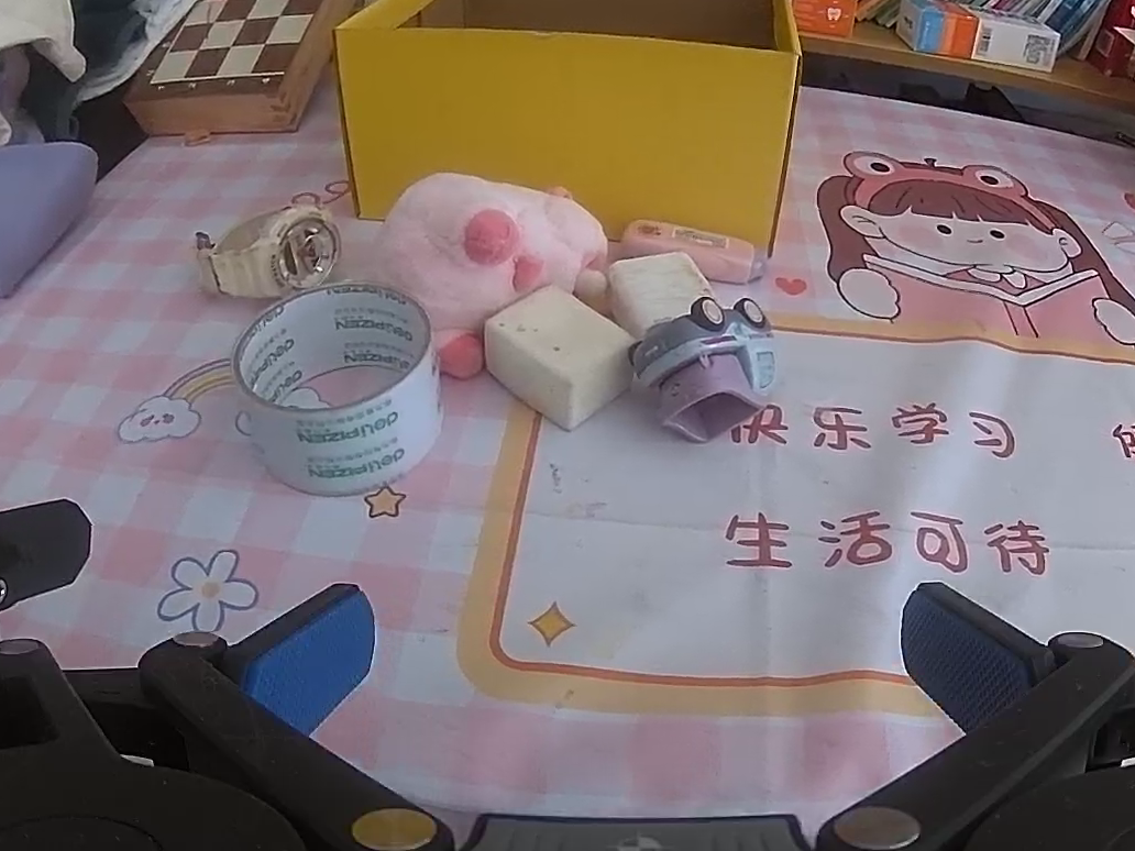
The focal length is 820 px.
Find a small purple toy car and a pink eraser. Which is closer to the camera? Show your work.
Small purple toy car: pixel (706, 363), depth ≈ 31.3 cm
Pink eraser: pixel (690, 242), depth ≈ 42.0 cm
Depths: 31.3 < 42.0
Closer: small purple toy car
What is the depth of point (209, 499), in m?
0.301
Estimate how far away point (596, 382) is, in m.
0.334
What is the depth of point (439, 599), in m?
0.277
